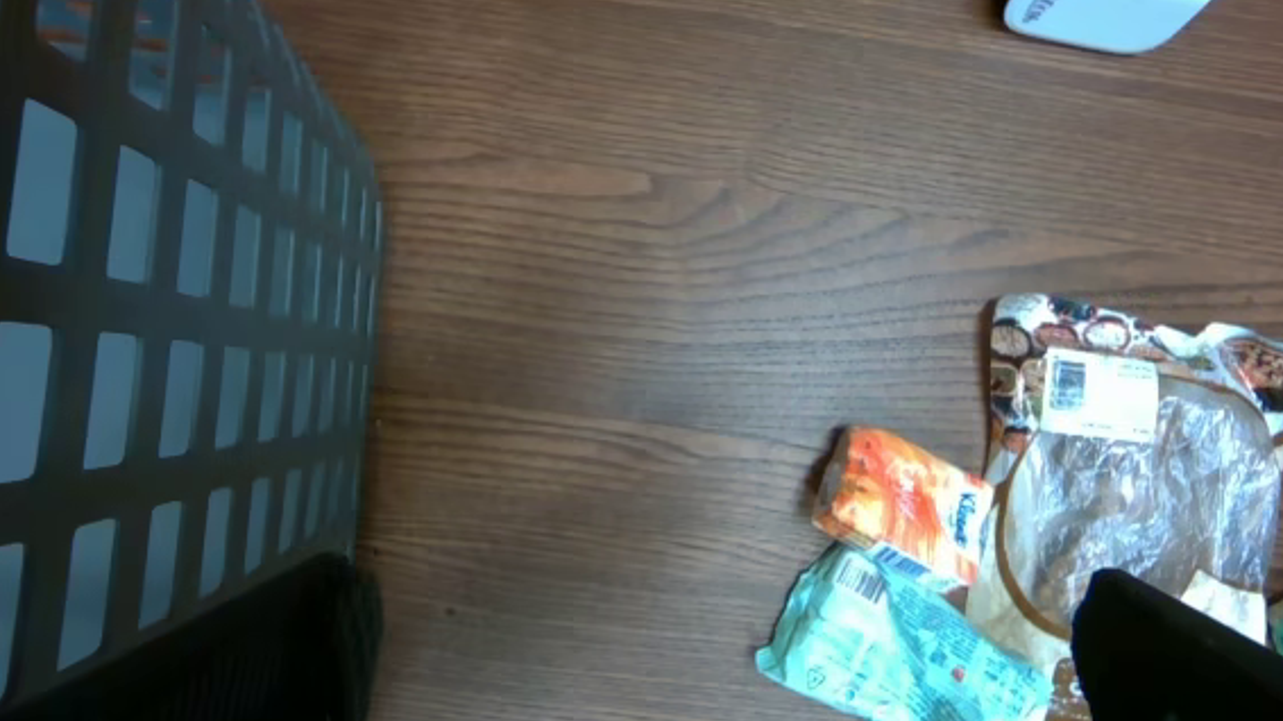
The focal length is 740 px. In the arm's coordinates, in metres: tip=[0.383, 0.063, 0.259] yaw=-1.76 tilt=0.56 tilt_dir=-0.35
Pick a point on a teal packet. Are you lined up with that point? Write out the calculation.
Teal packet: at (878, 651)
Where the gripper would land: (665, 460)
Offset right in the image ≈ 0.098 m
Offset up in the image ≈ -0.085 m
Image right, in the arm's axes = (cos(yaw), sin(yaw)) = (cos(-1.76), sin(-1.76)) = (-0.188, -0.982)
Image up, in the arm's axes = (-sin(yaw), cos(yaw)) = (0.982, -0.188)
Move = offset right × image right + offset up × image up = 0.098 × (-0.188, -0.982) + (-0.085) × (0.982, -0.188) = (-0.102, -0.080) m
New position = tip + move = (0.383, 0.063) + (-0.102, -0.080) = (0.281, -0.017) m
Length of the move = √((-0.102)² + (-0.080)²) = 0.130 m
Lined up (within 0.02 m)? 0.130 ≥ 0.02, so no
